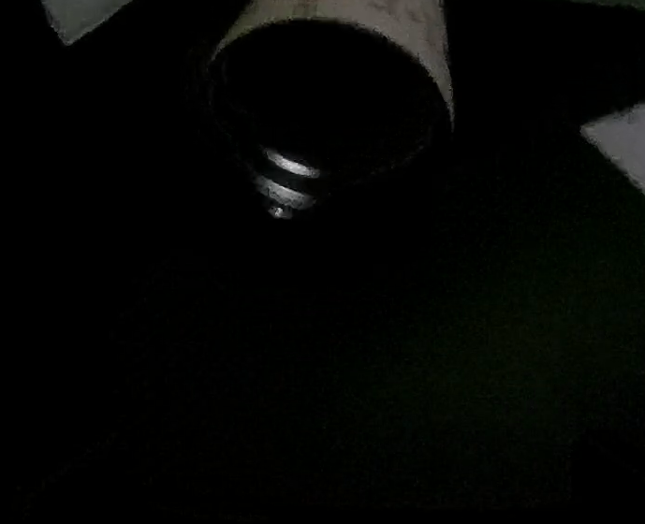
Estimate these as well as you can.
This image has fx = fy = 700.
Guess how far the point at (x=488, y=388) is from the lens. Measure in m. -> Approximately 0.204 meters.
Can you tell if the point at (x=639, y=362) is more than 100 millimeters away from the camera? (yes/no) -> Yes.
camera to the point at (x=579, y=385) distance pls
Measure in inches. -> Approximately 8.0 inches.
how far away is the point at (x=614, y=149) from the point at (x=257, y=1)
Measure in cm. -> Approximately 15.8 centimeters.
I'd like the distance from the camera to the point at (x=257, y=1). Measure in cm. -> Approximately 21.1 centimeters.
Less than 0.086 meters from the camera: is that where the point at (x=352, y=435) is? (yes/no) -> No.
